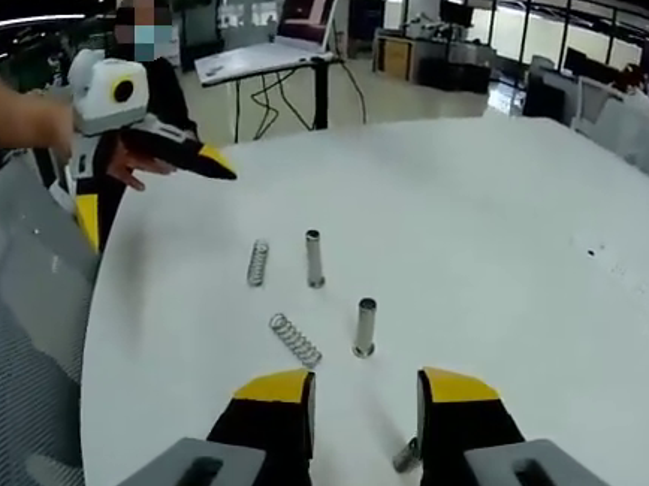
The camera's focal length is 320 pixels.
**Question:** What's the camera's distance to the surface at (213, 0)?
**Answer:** 3883 mm

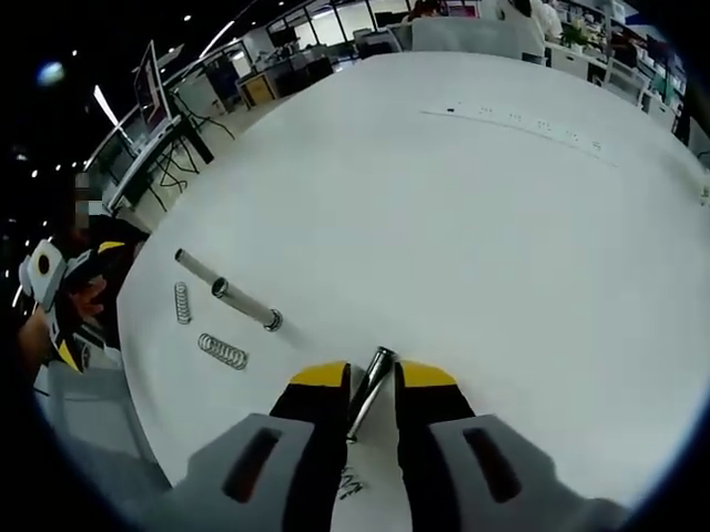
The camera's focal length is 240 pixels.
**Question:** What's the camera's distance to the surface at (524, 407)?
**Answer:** 88 mm

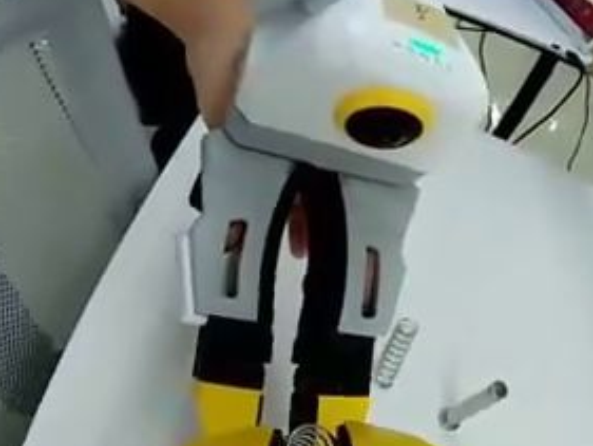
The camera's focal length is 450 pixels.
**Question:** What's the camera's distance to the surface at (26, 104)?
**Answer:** 225 mm

